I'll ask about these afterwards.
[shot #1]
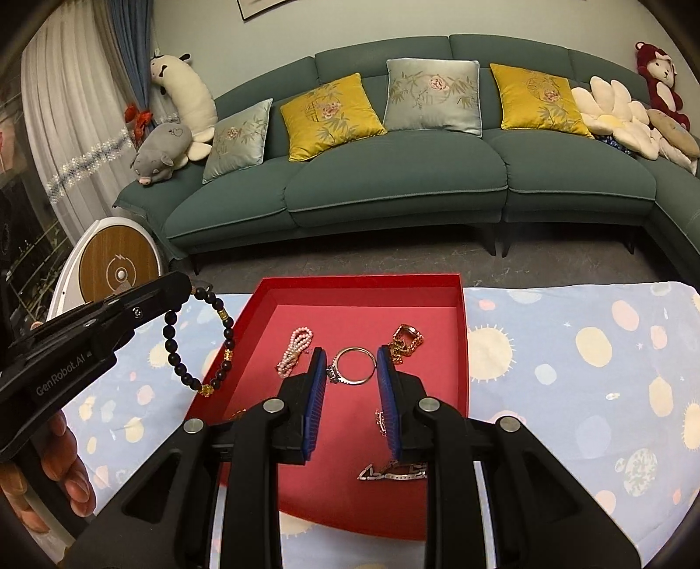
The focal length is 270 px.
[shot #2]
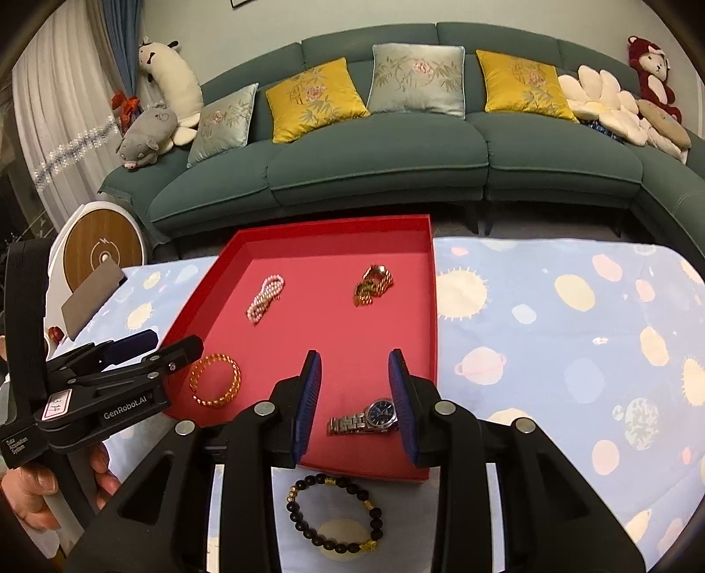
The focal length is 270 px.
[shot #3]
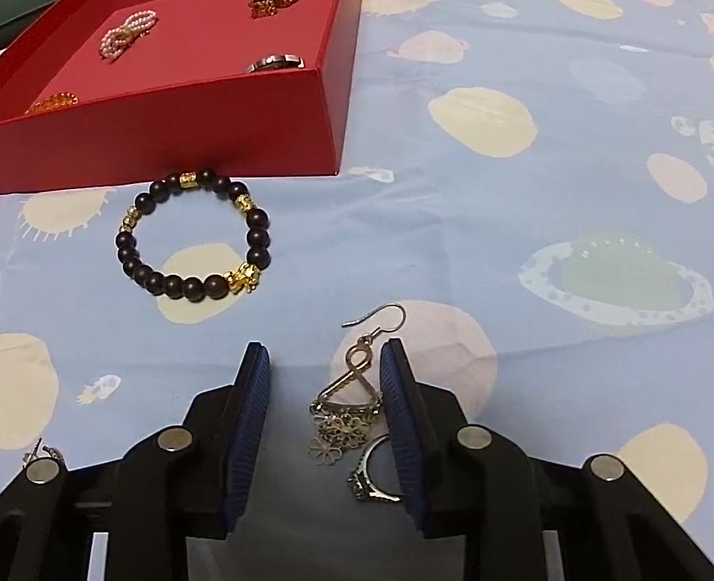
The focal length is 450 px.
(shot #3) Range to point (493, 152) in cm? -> 16.7 centimeters.
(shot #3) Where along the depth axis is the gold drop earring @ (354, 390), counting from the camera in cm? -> 12.7 centimeters.
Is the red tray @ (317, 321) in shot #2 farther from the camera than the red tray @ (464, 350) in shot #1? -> Yes.
